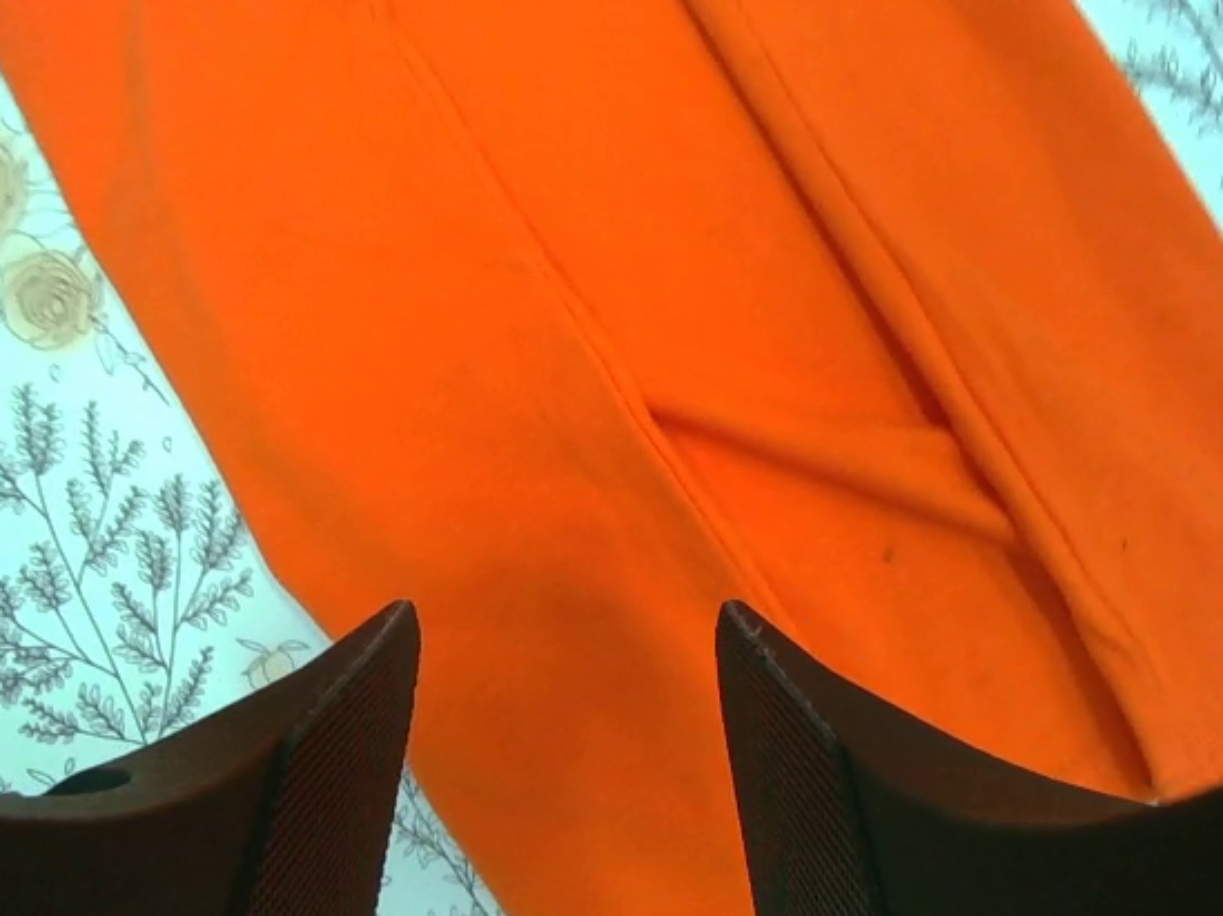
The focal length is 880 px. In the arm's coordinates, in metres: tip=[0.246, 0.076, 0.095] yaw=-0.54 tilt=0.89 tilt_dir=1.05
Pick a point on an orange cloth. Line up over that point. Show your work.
Orange cloth: at (584, 304)
Where the gripper would land: (576, 586)
Error right in the image: about 0.002 m
Error up in the image: about 0.075 m
Image right, in the arm's axes = (cos(yaw), sin(yaw)) = (cos(-0.54), sin(-0.54)) = (0.858, -0.514)
Image up, in the arm's axes = (-sin(yaw), cos(yaw)) = (0.514, 0.858)
Move = error right * image right + error up * image up = 0.002 * (0.858, -0.514) + 0.075 * (0.514, 0.858) = (0.040, 0.063) m
Goal = tip + move = (0.246, 0.076) + (0.040, 0.063) = (0.286, 0.139) m
Length of the move = sqrt(0.040^2 + 0.063^2) = 0.075 m
Lined up already (within 0.02 m)? 0.075 >= 0.02, so no
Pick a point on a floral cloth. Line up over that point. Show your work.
Floral cloth: at (70, 598)
Where the gripper would land: (576, 586)
Error right in the image: about -0.140 m
Error up in the image: about -0.004 m
Image right, in the arm's axes = (cos(yaw), sin(yaw)) = (cos(-0.54), sin(-0.54)) = (0.858, -0.514)
Image up, in the arm's axes = (-sin(yaw), cos(yaw)) = (0.514, 0.858)
Move = error right * image right + error up * image up = -0.140 * (0.858, -0.514) + (-0.004) * (0.514, 0.858) = (-0.122, 0.069) m
Goal = tip + move = (0.246, 0.076) + (-0.122, 0.069) = (0.124, 0.145) m
Length of the move = sqrt((-0.122)^2 + 0.069^2) = 0.140 m
Lined up already (within 0.02 m)? 0.140 >= 0.02, so no
